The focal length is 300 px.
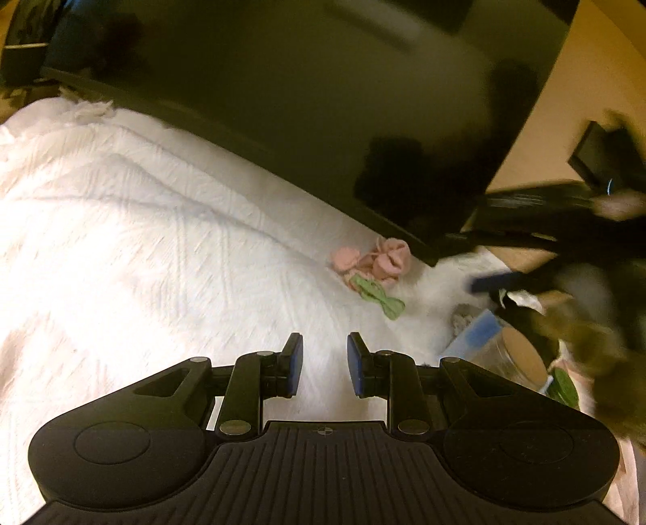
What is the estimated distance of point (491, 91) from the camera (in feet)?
0.586

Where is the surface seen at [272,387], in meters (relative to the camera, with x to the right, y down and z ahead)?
(-0.016, 0.039, 0.088)

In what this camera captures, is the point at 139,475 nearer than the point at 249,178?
Yes

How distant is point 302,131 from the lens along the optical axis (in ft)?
0.764

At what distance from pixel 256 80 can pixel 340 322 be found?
0.702 ft

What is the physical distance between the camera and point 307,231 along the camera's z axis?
29.6cm

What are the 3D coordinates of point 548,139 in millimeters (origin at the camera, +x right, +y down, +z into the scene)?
(297, -166, 276)

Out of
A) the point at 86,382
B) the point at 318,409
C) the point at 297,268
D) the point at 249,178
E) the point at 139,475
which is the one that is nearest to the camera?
the point at 139,475

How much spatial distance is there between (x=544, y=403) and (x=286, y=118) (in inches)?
10.02

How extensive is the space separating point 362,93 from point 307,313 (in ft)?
0.581

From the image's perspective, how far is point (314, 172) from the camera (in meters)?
0.253

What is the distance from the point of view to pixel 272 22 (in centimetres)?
18.1

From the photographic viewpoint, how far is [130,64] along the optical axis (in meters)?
0.208

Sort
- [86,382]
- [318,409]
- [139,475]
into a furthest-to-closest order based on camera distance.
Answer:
[318,409] → [86,382] → [139,475]

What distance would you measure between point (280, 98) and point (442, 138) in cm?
14.1

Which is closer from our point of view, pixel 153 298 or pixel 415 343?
pixel 153 298

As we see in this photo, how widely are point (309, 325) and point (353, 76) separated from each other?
0.644 feet

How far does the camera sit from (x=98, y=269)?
0.456 feet

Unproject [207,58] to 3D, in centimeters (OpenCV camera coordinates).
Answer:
(-10.5, -18.9, 20.4)

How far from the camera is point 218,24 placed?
7.28 inches

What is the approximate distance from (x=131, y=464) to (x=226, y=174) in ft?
0.885

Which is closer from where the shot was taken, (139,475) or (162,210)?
(139,475)

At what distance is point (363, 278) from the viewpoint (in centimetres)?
27.6
